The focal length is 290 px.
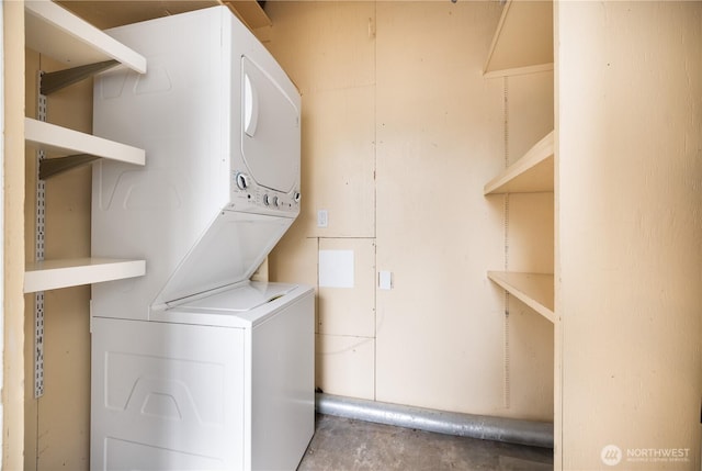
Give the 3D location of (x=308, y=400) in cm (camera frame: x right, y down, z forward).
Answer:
(-23, 89, 157)

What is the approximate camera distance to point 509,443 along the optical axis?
1.64 m

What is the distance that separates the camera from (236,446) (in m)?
0.99

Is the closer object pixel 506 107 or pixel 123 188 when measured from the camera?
pixel 123 188

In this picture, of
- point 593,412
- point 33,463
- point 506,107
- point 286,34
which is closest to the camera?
point 593,412

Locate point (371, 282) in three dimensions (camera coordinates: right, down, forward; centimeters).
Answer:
(13, 31, 190)

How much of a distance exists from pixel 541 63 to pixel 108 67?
81.1 inches

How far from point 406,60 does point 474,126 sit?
1.99 ft

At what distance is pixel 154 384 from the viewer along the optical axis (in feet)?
3.53

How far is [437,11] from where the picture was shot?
1788 millimetres

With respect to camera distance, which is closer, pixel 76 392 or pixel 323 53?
pixel 76 392

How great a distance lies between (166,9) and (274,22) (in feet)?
3.26

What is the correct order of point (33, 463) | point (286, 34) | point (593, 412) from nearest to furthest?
point (593, 412) → point (33, 463) → point (286, 34)

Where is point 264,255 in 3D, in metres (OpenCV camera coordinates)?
(-0.49, 0.11, 1.66)

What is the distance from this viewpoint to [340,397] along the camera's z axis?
1899mm

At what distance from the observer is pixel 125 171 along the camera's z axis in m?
1.13

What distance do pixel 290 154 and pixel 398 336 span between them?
1.29m

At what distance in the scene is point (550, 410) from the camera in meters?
1.65

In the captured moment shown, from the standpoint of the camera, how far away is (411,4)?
5.97 ft

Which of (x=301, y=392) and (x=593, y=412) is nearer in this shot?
(x=593, y=412)

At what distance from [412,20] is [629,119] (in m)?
1.62

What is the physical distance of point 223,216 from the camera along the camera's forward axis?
104 cm

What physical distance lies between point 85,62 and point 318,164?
120cm
